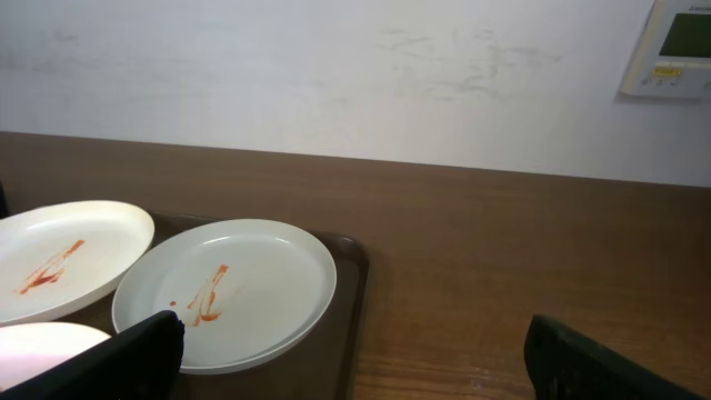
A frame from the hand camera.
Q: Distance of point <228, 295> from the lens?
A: Roughly 33.0cm.
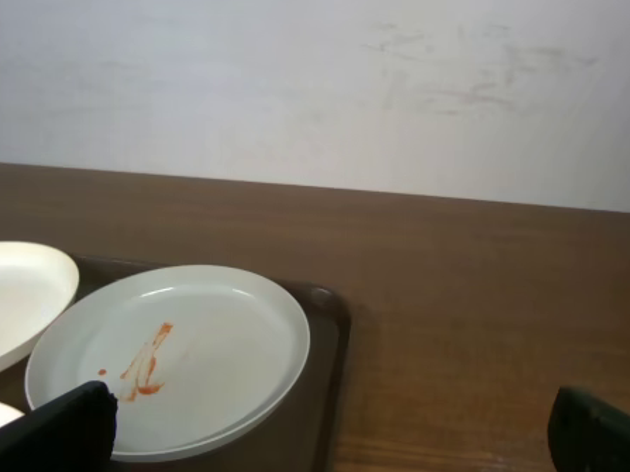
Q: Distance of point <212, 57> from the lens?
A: Roughly 56.7cm.
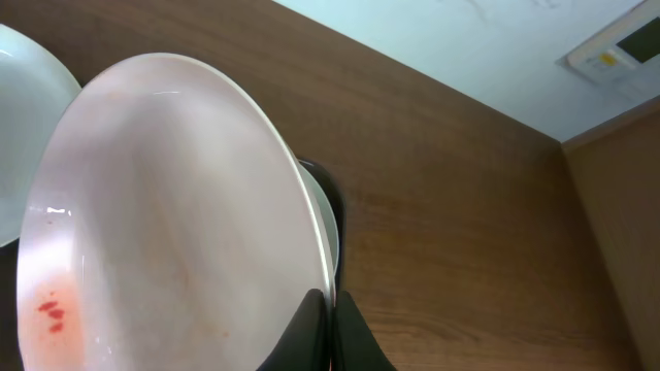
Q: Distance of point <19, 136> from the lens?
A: Roughly 25.6cm.
